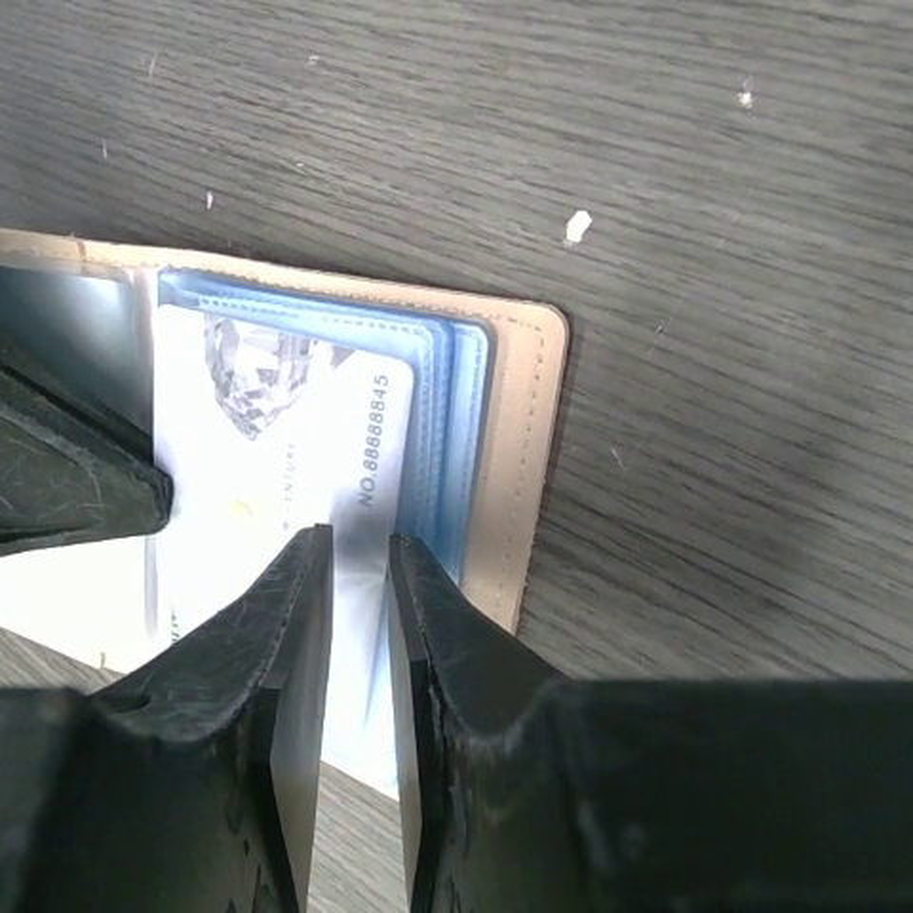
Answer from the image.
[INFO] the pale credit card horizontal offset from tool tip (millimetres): left: 14
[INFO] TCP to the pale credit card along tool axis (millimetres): 24
